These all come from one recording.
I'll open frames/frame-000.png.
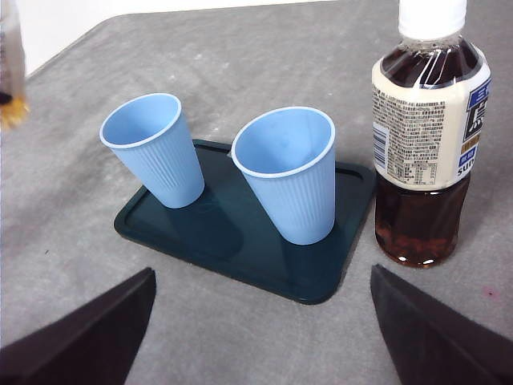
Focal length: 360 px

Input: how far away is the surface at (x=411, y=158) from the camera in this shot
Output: 21.1 cm.
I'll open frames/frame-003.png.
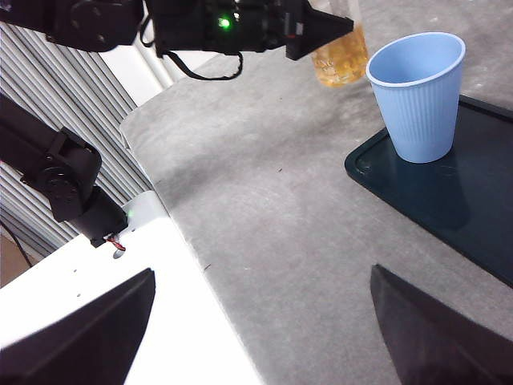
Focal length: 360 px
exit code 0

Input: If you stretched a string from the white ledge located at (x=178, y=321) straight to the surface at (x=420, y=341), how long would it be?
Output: 31.6 cm.
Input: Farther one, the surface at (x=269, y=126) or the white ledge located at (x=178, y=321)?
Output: The surface at (x=269, y=126).
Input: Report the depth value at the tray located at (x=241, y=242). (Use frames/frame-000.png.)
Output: 35.2 cm.
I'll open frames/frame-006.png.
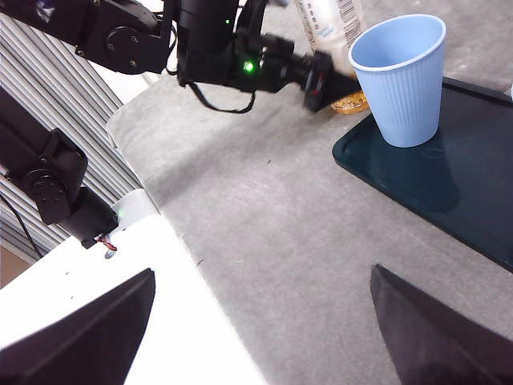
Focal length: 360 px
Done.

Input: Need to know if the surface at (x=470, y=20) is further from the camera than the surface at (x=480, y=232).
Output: Yes.
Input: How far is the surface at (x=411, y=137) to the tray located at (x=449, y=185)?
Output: 6.2 cm.
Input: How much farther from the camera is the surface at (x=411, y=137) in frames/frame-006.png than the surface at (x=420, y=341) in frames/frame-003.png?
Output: 27.0 cm.
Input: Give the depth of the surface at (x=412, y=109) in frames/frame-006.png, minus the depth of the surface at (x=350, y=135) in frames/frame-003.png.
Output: -12.5 cm.
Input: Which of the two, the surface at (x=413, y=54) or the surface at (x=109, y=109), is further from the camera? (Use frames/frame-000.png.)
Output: The surface at (x=109, y=109).
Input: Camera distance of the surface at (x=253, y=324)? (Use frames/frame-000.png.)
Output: 29.9 cm.
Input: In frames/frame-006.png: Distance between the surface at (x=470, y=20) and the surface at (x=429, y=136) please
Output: 22.4 cm.
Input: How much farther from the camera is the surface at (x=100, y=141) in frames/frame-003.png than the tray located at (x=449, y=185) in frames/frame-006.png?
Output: 81.0 cm.
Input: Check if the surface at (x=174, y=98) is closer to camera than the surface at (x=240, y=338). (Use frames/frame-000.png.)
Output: No.
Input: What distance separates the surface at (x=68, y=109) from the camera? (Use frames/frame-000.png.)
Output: 63.8 cm.
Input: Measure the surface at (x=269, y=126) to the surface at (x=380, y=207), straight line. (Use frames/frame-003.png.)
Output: 23.9 cm.
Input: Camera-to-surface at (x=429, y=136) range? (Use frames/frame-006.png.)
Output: 36.4 cm.
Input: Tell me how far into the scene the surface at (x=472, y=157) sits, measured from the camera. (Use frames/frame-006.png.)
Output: 33.4 cm.
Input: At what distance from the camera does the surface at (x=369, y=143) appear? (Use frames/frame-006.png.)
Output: 39.9 cm.
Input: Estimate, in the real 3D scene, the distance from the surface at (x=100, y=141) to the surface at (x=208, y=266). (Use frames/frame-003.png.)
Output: 89.5 cm.
